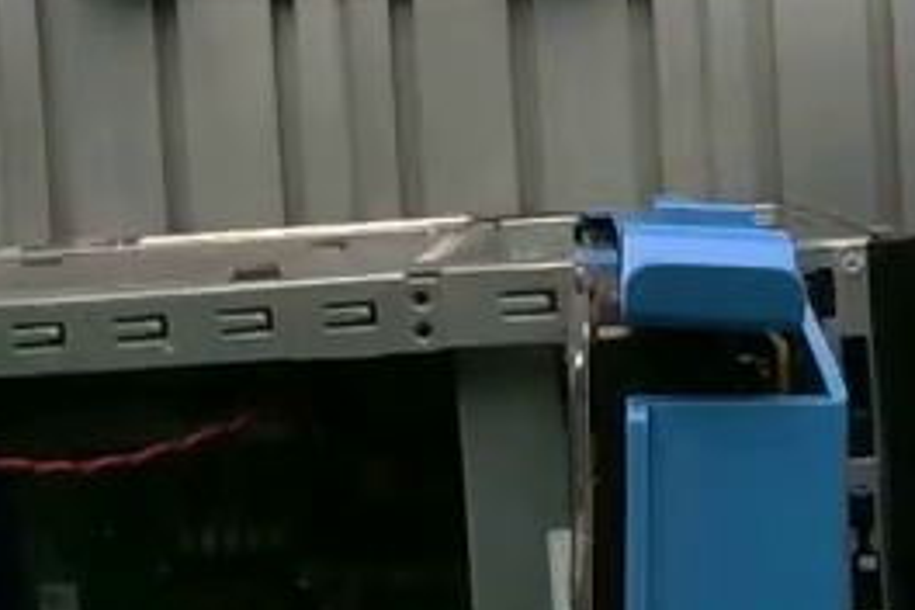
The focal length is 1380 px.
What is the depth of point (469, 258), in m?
0.319
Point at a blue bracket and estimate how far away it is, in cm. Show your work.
Pixel: (739, 528)
Edge pixels: (625, 442), (843, 438)
Size in pixels = √((843 - 625)² + (442 - 438)²) = 218 px
Physical size ≈ 1.9 cm
Distance = focal length · physical size / size in pixels = 1380 · 1.9 / 218 = 12.0 cm
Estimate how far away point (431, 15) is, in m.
0.456
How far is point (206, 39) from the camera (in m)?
0.458
